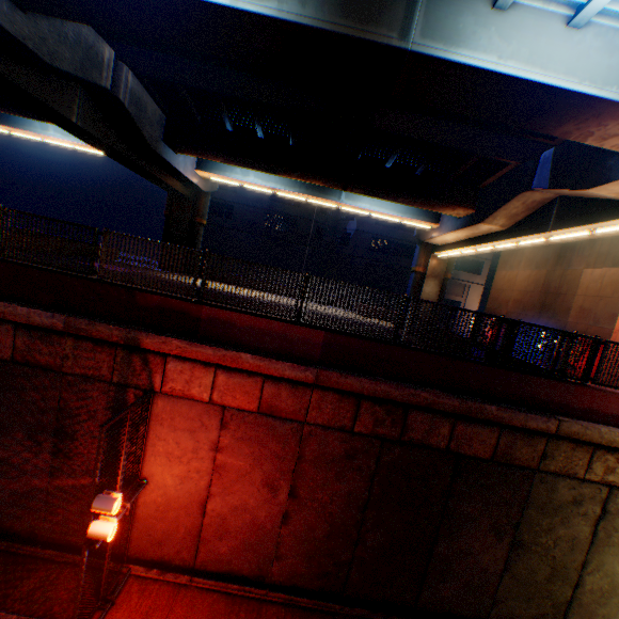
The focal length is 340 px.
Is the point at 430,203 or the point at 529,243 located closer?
the point at 529,243

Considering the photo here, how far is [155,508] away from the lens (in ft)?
28.3

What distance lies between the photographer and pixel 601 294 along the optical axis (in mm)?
17534

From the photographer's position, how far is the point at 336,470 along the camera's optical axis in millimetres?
8543

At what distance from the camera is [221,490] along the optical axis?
8.62 m

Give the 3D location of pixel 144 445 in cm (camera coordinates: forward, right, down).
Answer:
(837, -410, 340)

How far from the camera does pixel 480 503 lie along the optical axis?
864 cm

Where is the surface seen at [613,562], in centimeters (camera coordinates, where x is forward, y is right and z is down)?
(880, 807, 676)

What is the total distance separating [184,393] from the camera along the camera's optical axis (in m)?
8.31

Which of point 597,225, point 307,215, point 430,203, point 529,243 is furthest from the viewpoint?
point 307,215

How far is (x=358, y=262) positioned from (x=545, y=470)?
33446 mm

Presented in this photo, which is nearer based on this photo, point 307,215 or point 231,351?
point 231,351

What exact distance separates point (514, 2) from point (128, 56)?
49.6ft

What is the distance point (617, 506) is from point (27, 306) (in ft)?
50.7

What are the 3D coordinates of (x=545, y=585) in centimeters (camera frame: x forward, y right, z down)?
(886, 634, 742)

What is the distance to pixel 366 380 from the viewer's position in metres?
8.11

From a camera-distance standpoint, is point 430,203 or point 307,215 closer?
point 430,203

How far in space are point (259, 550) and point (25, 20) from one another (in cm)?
1599

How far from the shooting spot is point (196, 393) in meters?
8.31

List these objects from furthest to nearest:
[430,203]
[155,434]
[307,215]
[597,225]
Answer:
1. [307,215]
2. [430,203]
3. [597,225]
4. [155,434]

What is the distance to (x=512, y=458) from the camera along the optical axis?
27.8 ft

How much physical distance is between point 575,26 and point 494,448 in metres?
10.0

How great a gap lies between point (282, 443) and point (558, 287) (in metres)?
20.4
